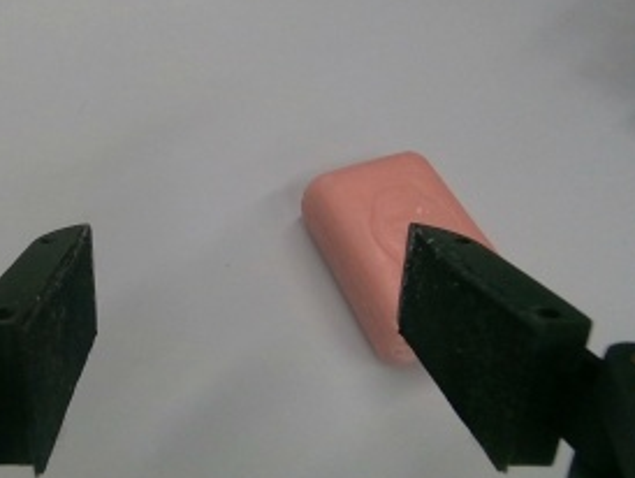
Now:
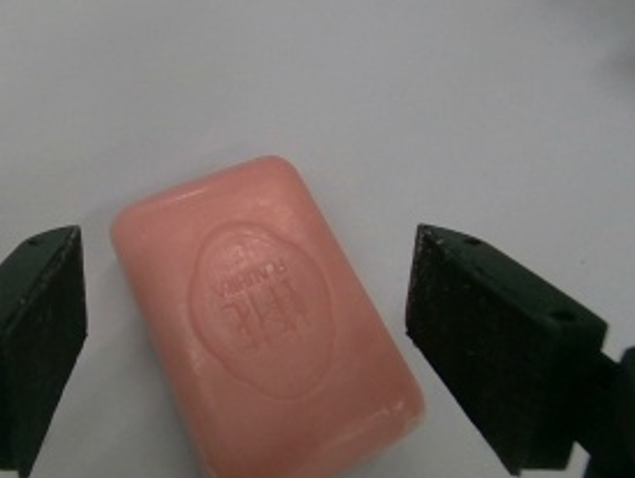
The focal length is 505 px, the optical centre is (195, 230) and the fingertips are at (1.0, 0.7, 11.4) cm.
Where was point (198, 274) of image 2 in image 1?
[375, 212]
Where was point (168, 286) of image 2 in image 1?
[356, 218]
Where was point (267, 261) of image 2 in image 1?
[418, 207]
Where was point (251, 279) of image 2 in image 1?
[408, 216]
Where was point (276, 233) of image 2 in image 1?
[421, 192]
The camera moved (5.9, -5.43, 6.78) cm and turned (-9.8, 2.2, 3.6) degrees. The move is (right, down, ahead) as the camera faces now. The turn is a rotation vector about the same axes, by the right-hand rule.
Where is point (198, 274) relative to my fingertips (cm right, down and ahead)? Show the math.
Match in image 1: (375, 212)
Lens distortion: small
With the camera's turn undone = (375, 212) rotated by (9.8, -2.2, -3.6) degrees = (353, 114)
Disparity in y = 114 - 274 = -160 px
Pixels from centre = 114 - 230 = -116 px
Depth = (focal length * move down - pixels from centre * move ahead) / disparity = (505 * (-5.43) - (-116) * 6.78) / (-160) = (-2742.15 - (-786.48)) / (-160) = -1955.67 / (-160) = 12.2 cm
Right of the camera = (x - centre x) * depth / focal length = (198 - 195) * 12.2 / 505 = 0.1 cm
Down from the camera = (y - centre y) * depth / focal length = (274 - 230) * 12.2 / 505 = 1.1 cm
From the fingertips = (right, down, depth) - fingertips = (0.1, 1.1, 12.2) - (1.0, 0.7, 11.4) = (-0.9, 0.4, 0.8) cm
If I closed now, would that point be between the fingertips? maybe
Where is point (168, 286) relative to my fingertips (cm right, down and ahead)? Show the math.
Match in image 1: (356, 218)
Lens distortion: small
With the camera's turn undone = (356, 218) rotated by (9.8, -2.2, -3.6) degrees = (334, 121)
Disparity in x = 334 - 168 = 166 px
Pixels from centre = 334 - 195 = 139 px
Depth = (focal length * move right - pixels from centre * move ahead) / disparity = (505 * 5.9 - 139 * 6.78) / 166 = (2979.5 - 942.42) / 166 = 2037.08 / 166 = 12.3 cm
Right of the camera = (x - centre x) * depth / focal length = (168 - 195) * 12.3 / 505 = -0.7 cm
Down from the camera = (y - centre y) * depth / focal length = (286 - 230) * 12.3 / 505 = 1.4 cm
From the fingertips = (right, down, depth) - fingertips = (-0.7, 1.4, 12.3) - (1.0, 0.7, 11.4) = (-1.7, 0.7, 0.9) cm
If I closed now, would that point be between the fingertips? maybe
